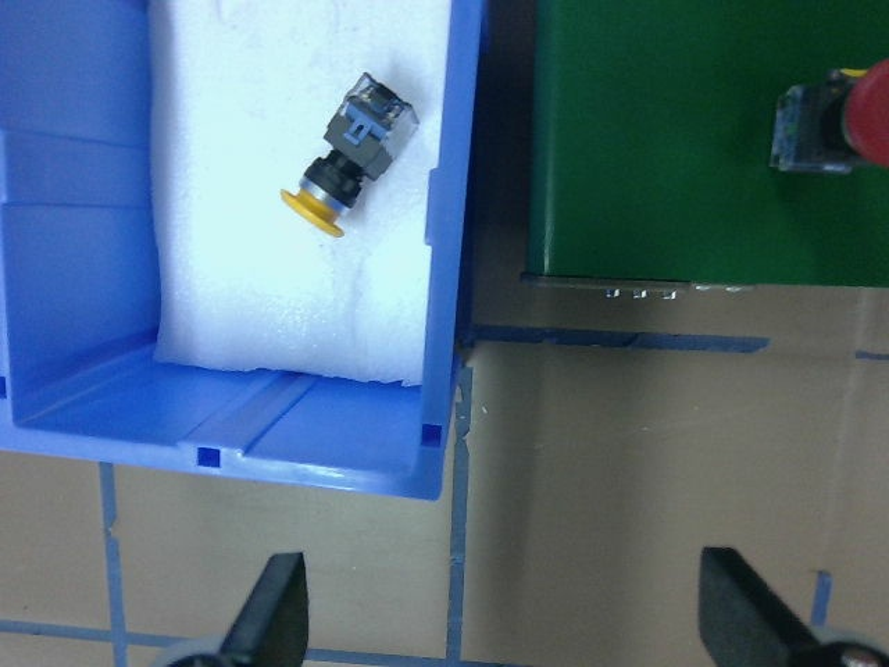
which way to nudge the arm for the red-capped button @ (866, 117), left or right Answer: right
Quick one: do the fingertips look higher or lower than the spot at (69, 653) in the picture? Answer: Higher
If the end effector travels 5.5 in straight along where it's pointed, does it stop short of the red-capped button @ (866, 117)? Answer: No
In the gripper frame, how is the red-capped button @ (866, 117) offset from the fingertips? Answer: 5.7 in right, 5.1 in up, 3.9 in forward
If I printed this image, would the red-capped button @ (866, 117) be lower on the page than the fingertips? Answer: No
